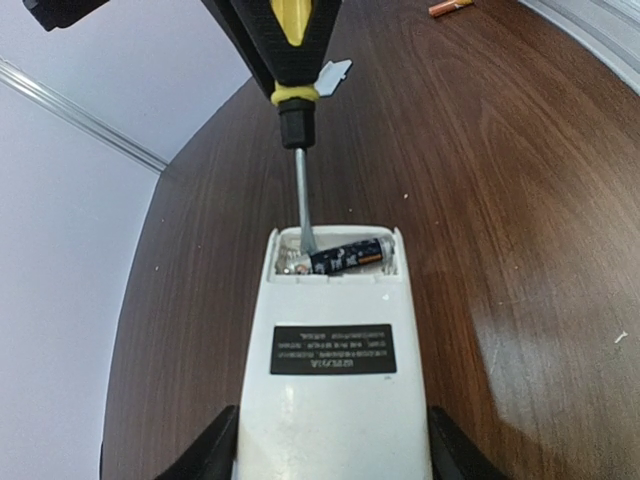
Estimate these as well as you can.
The image puts the point at (149, 22) at a depth of 18.6 inches.
The image puts the point at (172, 406) at a depth of 11.2 inches.
The z-distance from the camera to the point at (437, 415) is 3.2 inches.
From the point at (336, 112) to the point at (437, 415) it is 10.8 inches.
The camera is separated from the point at (380, 204) by 8.3 inches.
Along the camera's viewing axis, the point at (497, 213) is 6.1 inches out.
The image puts the point at (334, 261) at a depth of 5.1 inches.
